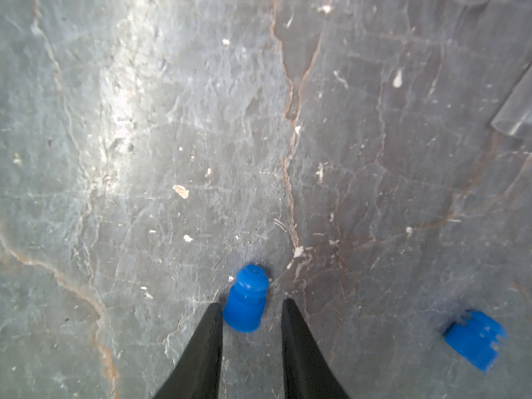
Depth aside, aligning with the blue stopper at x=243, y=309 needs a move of 3 mm to the left and 6 mm up.
